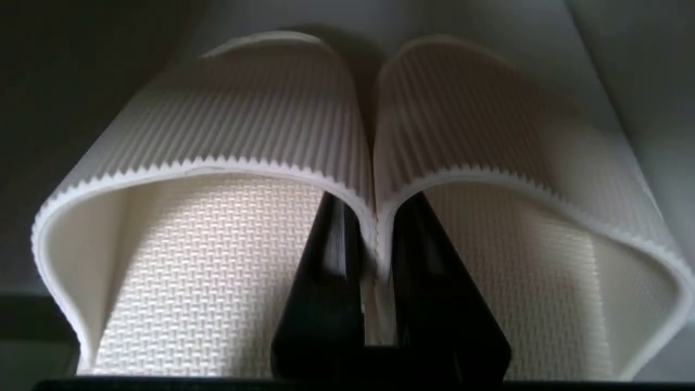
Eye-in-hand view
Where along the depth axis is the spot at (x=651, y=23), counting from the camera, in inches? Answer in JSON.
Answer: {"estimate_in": 6.6}
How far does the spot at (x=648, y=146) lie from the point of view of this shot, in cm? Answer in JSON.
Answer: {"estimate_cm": 16.6}
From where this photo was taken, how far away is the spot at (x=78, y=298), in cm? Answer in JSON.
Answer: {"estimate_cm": 10.5}
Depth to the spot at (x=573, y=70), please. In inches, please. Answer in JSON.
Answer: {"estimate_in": 8.3}
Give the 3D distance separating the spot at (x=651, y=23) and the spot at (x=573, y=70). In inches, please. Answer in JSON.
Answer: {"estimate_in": 1.8}
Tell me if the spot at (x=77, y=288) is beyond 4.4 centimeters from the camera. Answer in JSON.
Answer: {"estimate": true}
